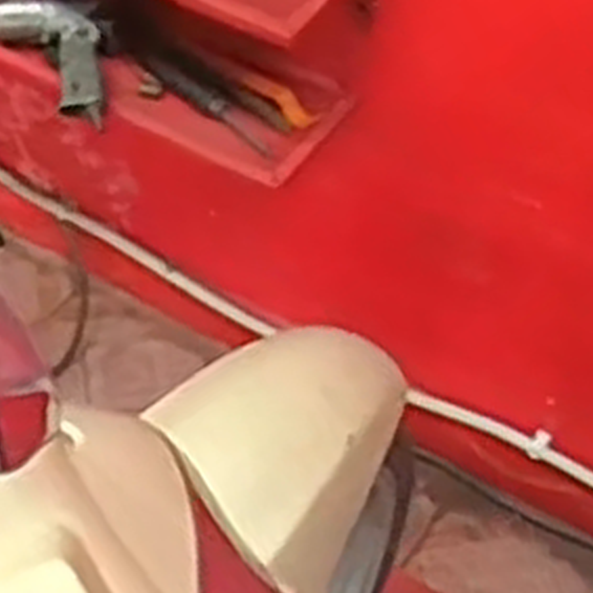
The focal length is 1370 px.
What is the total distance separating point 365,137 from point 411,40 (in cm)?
14.4

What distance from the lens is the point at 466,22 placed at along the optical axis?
1341 mm

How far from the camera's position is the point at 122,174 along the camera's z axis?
1.779 m

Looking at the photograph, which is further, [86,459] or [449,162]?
[449,162]

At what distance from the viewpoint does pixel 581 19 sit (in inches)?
50.11

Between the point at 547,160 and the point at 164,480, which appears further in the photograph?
the point at 547,160

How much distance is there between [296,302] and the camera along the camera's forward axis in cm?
170.9

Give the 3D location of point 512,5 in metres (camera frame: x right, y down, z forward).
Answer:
(0.207, -0.280, 1.300)

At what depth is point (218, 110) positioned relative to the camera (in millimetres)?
1424

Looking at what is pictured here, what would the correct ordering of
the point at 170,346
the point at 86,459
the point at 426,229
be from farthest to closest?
the point at 170,346, the point at 426,229, the point at 86,459

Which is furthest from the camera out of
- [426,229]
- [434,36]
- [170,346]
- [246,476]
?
[170,346]

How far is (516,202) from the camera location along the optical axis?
1.475 meters

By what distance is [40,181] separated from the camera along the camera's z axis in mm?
1841

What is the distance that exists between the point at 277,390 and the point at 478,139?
58.5 centimetres

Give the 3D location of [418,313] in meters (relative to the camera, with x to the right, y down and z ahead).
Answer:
(0.145, 0.020, 1.637)

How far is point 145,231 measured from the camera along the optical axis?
180.8cm

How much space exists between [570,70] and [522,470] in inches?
22.67

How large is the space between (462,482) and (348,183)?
1.411 feet

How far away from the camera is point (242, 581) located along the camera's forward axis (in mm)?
682

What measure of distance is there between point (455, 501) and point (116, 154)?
2.034 ft

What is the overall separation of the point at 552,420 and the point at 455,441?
12.9 centimetres

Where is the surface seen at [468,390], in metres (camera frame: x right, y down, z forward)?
(0.209, 0.114, 1.675)

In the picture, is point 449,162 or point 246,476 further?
point 449,162
